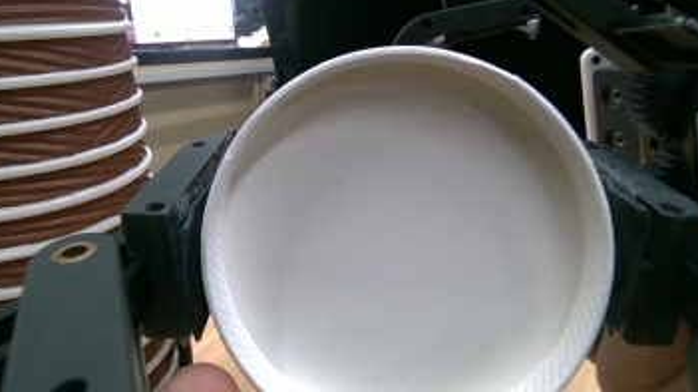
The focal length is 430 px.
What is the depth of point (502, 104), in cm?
8.6
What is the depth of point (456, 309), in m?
0.08
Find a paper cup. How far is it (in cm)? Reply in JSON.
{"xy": [406, 247], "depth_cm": 8.6}
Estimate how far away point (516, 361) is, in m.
0.08
